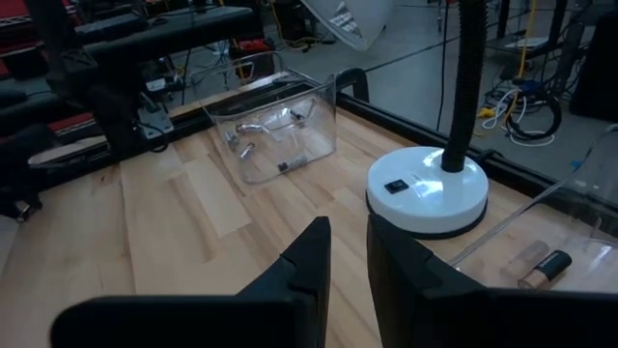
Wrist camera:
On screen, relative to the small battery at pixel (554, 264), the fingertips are higher.
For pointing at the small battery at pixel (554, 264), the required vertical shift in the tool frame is down.
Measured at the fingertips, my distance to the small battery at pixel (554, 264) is 23.2 centimeters.
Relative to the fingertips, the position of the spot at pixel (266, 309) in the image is lower.
